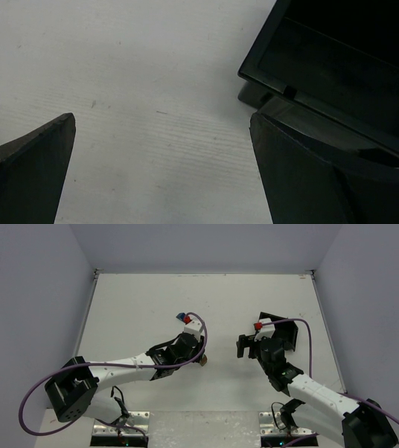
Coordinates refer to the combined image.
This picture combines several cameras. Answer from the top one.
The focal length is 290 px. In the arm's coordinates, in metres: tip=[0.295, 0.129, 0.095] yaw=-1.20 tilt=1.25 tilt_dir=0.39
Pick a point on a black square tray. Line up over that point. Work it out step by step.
Black square tray: at (271, 30)
Spot straight below the gripper: (171, 144)
Gap right in the image ≈ 0.072 m
Gap up in the image ≈ 0.066 m
Image right, in the arm's axes = (cos(yaw), sin(yaw)) = (cos(-1.20), sin(-1.20)) = (0.362, -0.932)
Image up, in the arm's axes = (-sin(yaw), cos(yaw)) = (0.932, 0.362)
Move = gap right × image right + gap up × image up = 0.072 × (0.362, -0.932) + 0.066 × (0.932, 0.362) = (0.088, -0.043) m
Target = tip + move = (0.295, 0.129) + (0.088, -0.043) = (0.383, 0.086) m
Length of the move = √(0.088² + (-0.043)²) = 0.098 m
Lined up before moving (within 0.02 m)? 0.098 ≥ 0.02, so no
